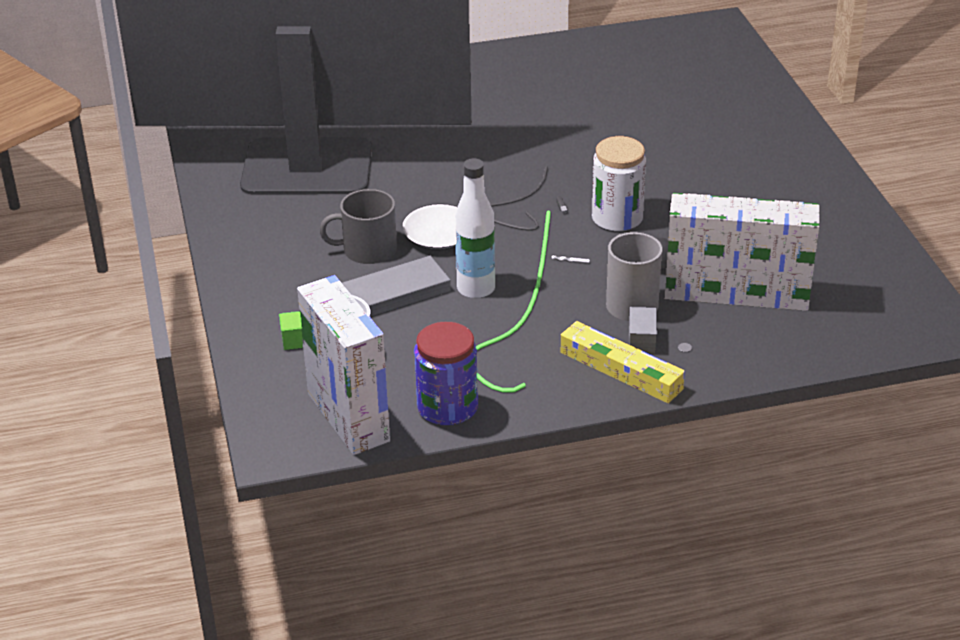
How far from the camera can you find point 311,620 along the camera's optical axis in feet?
10.523

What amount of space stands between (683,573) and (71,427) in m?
1.335

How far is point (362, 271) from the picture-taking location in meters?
2.754

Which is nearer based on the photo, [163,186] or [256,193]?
[256,193]

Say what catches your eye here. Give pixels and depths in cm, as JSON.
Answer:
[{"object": "box", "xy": [400, 285], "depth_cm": 268.3}]

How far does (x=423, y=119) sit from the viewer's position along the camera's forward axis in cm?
292.6

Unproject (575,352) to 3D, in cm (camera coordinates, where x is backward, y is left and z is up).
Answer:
(-256.2, -14.3, -4.9)

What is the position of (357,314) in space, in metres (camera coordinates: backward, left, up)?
(-2.346, 0.168, 0.008)

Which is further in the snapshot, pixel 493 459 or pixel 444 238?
pixel 493 459

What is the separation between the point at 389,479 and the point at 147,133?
108.5 centimetres

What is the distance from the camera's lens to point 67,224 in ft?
13.894

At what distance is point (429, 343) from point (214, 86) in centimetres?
75.1

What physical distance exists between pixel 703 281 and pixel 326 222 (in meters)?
0.608

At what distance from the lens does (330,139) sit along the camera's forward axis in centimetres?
304.7

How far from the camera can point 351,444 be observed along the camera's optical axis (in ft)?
7.888

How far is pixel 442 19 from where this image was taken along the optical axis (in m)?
2.807

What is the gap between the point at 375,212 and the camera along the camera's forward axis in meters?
2.807

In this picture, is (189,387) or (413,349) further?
(189,387)
